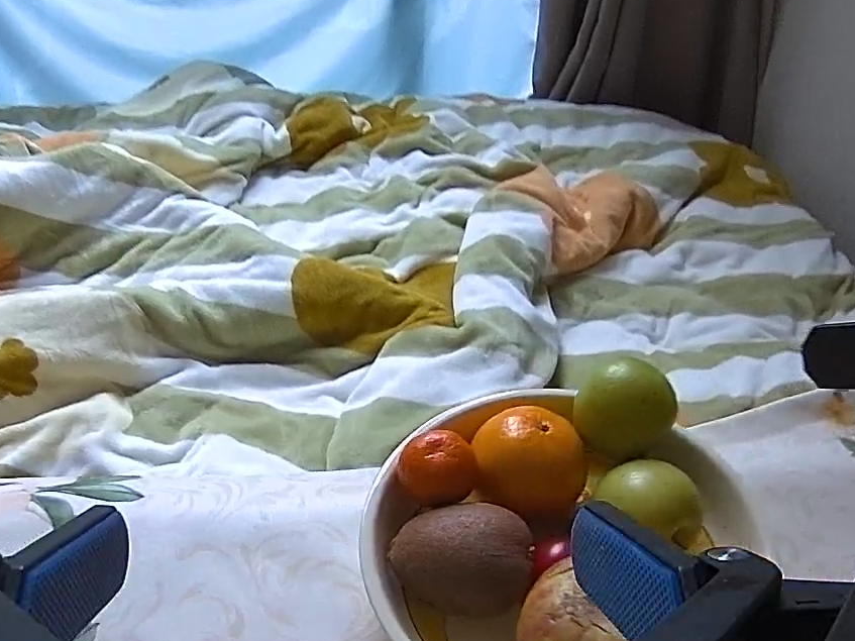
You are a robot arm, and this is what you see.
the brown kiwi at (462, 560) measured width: 6 centimetres.
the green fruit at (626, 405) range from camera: 34 centimetres.
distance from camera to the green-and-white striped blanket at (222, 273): 78 centimetres.
